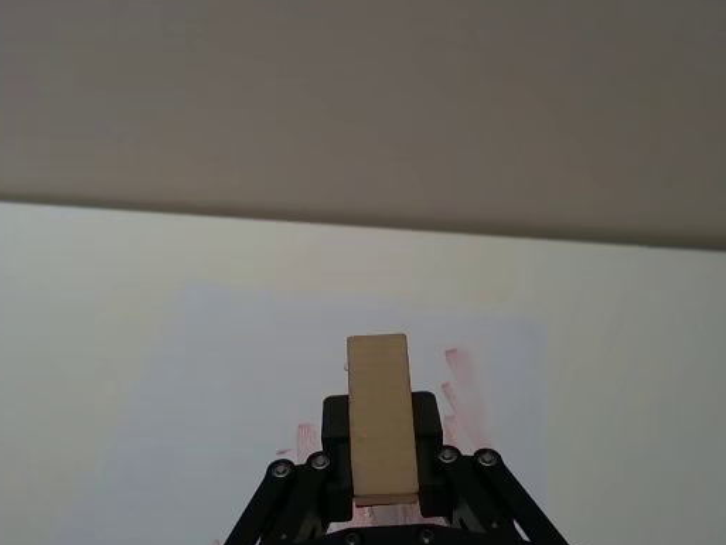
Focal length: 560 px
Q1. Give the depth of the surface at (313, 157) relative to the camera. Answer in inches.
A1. About 12.8 in

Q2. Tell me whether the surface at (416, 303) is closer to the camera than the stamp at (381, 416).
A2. No

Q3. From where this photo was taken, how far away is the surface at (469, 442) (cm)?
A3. About 26.0 cm

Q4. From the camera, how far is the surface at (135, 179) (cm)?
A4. About 36.8 cm

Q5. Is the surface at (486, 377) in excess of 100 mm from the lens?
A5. Yes

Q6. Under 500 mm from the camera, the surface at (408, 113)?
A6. Yes

